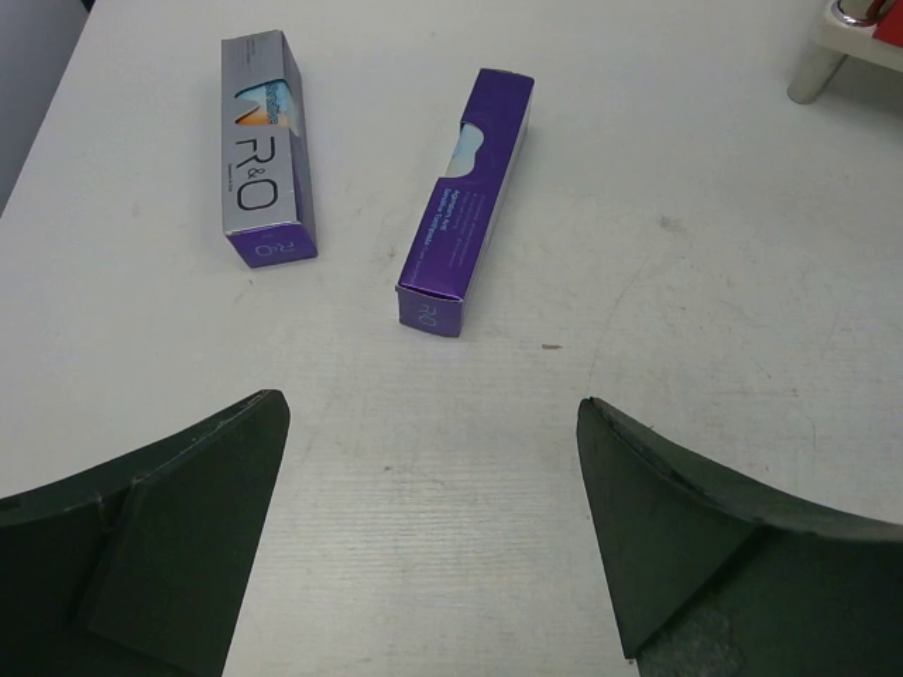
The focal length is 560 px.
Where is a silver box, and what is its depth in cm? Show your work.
Position in the image: (264, 148)
Edge pixels: (221, 153), (304, 145)
Size in the image = √((304 − 221)² + (153 − 145)²) = 83 px
Actual size ≈ 5.6 cm
Distance = focal length × actual size ÷ size in the image = 560 × 5.6 ÷ 83 = 37.8 cm
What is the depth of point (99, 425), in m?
0.329
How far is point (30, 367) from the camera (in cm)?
34.7
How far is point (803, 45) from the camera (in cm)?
45.8
